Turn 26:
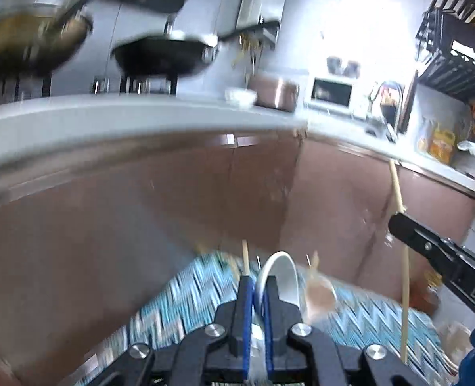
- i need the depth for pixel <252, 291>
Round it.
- 0.10 m
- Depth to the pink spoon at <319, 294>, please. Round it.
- 0.30 m
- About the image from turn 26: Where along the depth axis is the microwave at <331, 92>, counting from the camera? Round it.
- 1.39 m
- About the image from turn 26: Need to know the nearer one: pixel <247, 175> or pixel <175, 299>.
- Pixel <175, 299>
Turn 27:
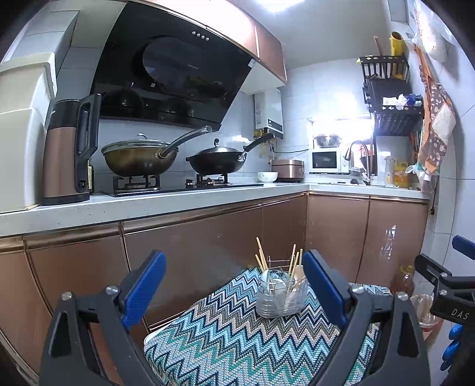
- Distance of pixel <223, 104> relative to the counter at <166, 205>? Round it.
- 0.91 m
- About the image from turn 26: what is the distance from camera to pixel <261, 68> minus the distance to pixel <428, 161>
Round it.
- 0.79 m
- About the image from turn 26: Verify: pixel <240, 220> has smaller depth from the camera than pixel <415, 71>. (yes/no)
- Yes
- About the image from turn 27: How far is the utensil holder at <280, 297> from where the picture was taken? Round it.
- 0.42 m
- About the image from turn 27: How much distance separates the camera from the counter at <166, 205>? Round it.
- 0.44 m
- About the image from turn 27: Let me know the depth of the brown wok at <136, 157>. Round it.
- 0.55 m
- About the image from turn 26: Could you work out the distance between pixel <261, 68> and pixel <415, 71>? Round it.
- 1.04 m
